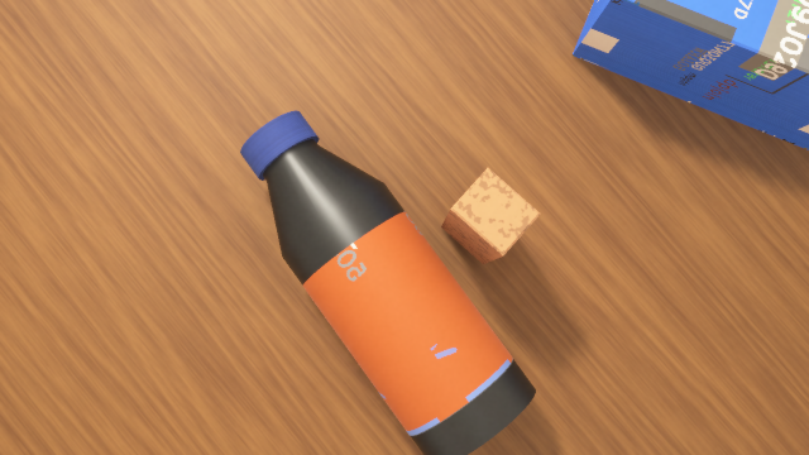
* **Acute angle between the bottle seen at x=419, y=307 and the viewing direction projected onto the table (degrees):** 36
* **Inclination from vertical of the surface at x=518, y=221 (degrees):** 89
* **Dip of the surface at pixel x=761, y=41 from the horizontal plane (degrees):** 0
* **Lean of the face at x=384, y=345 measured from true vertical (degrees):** 63
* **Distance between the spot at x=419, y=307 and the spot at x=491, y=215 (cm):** 4.5
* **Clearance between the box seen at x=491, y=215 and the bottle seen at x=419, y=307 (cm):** 1.0
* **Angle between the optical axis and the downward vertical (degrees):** 5
